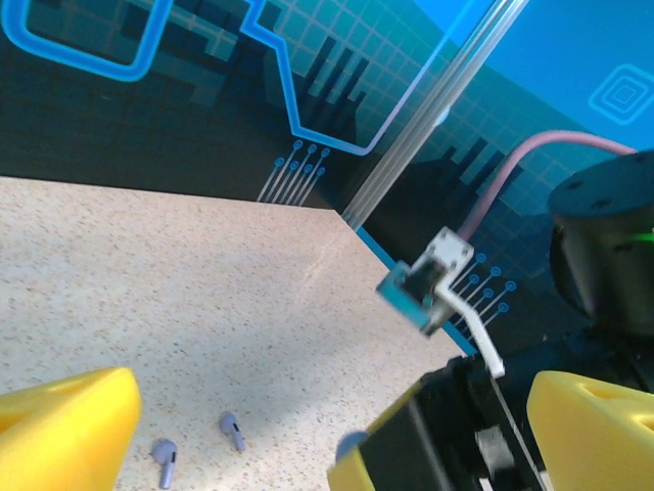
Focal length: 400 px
deeper of the point at (642,172) and the point at (375,294): The point at (375,294).
the point at (300,133)/the point at (181,318) farther from lens: The point at (300,133).
the point at (198,33) depth estimate: 0.454 m.
the point at (155,352) distance to camera: 0.369 m.
measured distance the point at (300,133) to the point at (155,352): 0.426 m.
the point at (192,198) depth: 0.606 m.
